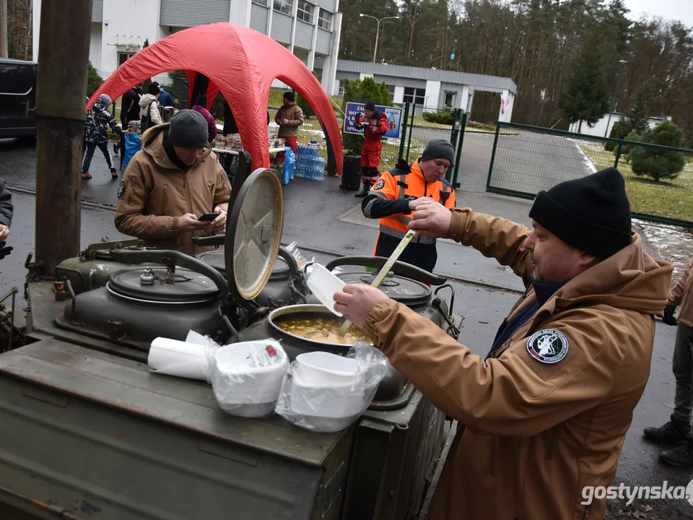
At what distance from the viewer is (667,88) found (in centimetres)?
3952

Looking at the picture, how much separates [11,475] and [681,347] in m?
4.21

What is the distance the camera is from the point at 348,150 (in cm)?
1510

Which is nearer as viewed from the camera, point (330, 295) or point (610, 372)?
point (610, 372)

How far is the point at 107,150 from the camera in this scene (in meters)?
11.7

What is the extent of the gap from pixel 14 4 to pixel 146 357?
143 feet

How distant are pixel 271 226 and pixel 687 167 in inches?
655

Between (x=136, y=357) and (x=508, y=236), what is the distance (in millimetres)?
1599

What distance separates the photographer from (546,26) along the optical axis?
53.9 meters

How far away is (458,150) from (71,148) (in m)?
11.2

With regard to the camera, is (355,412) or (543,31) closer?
(355,412)

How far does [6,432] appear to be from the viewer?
196 cm

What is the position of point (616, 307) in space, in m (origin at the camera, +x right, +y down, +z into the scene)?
(0.78, 0.14, 1.72)

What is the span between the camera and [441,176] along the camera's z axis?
5137mm

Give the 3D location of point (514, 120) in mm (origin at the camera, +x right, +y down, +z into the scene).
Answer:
(14416, -11942, 51209)

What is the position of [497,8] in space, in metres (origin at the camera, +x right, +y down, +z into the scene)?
(13.87, -23.20, 54.92)

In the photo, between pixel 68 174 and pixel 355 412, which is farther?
pixel 68 174

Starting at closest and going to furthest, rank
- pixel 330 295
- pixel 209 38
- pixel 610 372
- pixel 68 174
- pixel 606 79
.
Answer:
pixel 610 372
pixel 330 295
pixel 68 174
pixel 209 38
pixel 606 79

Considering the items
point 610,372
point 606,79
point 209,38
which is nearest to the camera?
point 610,372

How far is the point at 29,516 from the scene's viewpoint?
1.89m

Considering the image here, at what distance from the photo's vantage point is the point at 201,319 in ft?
7.50

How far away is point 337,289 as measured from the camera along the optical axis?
2.02 meters

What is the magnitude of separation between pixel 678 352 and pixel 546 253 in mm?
3125
